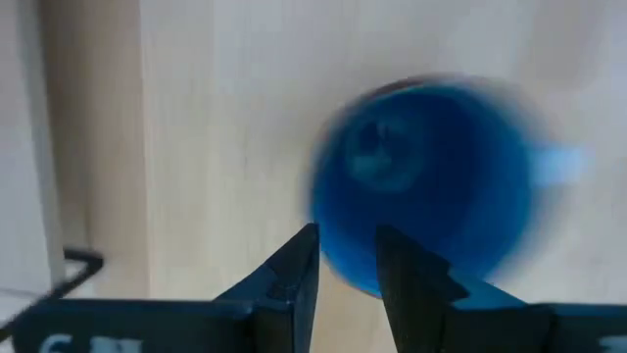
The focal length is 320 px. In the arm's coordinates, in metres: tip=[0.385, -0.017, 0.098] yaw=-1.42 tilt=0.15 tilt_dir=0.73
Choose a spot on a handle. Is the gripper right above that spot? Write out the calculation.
Handle: pixel (558, 161)
Going straight down, the gripper lands at: (345, 173)
Offset right in the image ≈ 0.135 m
Offset up in the image ≈ 0.009 m
Image right, in the arm's axes = (cos(yaw), sin(yaw)) = (cos(-1.42), sin(-1.42)) = (0.150, -0.989)
Image up, in the arm's axes = (-sin(yaw), cos(yaw)) = (0.989, 0.150)
Move = offset right × image right + offset up × image up = 0.135 × (0.150, -0.989) + 0.009 × (0.989, 0.150) = (0.029, -0.132) m
Goal = tip + move = (0.385, -0.017) + (0.029, -0.132) = (0.414, -0.149) m
Length of the move = √(0.029² + (-0.132)²) = 0.135 m
Lined up (within 0.02 m)? 0.135 ≥ 0.02, so no
